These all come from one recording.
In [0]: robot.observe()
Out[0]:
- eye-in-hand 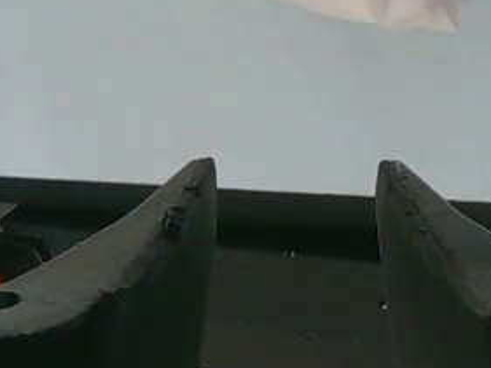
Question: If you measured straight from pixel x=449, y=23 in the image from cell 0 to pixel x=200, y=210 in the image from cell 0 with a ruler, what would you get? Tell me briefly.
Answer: Best guess: 0.162 metres.

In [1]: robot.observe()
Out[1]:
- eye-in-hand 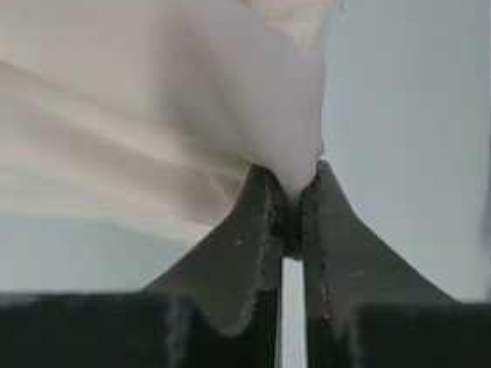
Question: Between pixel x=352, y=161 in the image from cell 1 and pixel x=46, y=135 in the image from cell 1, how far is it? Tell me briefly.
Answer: Best guess: 0.163 metres.

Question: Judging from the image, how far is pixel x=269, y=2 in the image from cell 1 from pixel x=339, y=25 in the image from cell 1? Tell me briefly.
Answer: Straight line: 0.032 metres.

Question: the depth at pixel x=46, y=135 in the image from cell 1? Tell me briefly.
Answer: Close to 0.153 metres.

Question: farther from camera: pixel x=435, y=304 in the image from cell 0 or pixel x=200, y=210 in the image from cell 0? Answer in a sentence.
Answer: That's pixel x=200, y=210 in the image from cell 0.

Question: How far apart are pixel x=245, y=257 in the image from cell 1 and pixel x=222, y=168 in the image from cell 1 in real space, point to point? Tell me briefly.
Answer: Around 0.058 metres, point to point.

